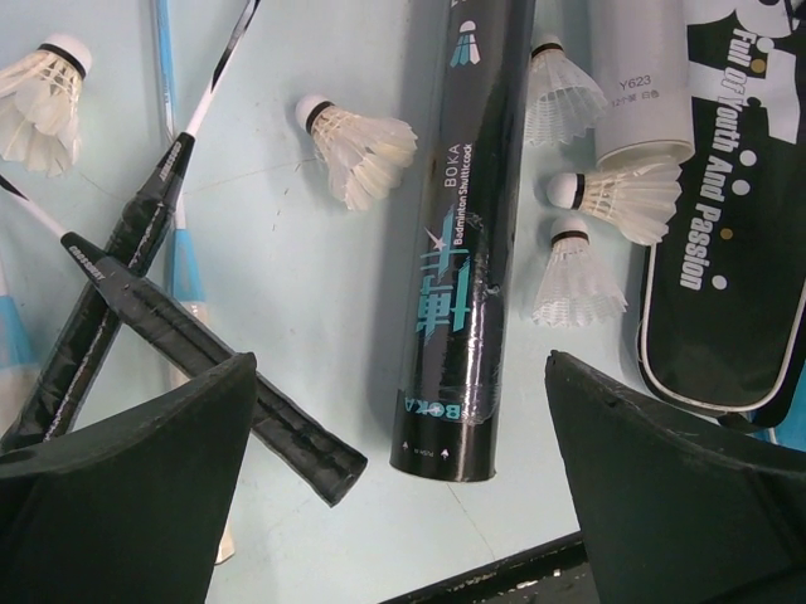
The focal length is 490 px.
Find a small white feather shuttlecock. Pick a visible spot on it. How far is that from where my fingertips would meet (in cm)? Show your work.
Where the fingertips would meet: at (401, 364), depth: about 14.9 cm
Small white feather shuttlecock: at (40, 87), depth: about 28.0 cm
Ahead = object depth - fingertip depth = 28.0 - 14.9 = 13.1 cm
Right of the fingertips: about -20.9 cm
Down from the fingertips: about -14.3 cm
Distance = sqrt(ahead^2 + right^2 + down^2) = sqrt(13.1^2 + (-20.9)^2 + (-14.3)^2) = 28.5 cm
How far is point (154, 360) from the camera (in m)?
0.315
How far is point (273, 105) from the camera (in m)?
0.345
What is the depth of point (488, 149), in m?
0.309
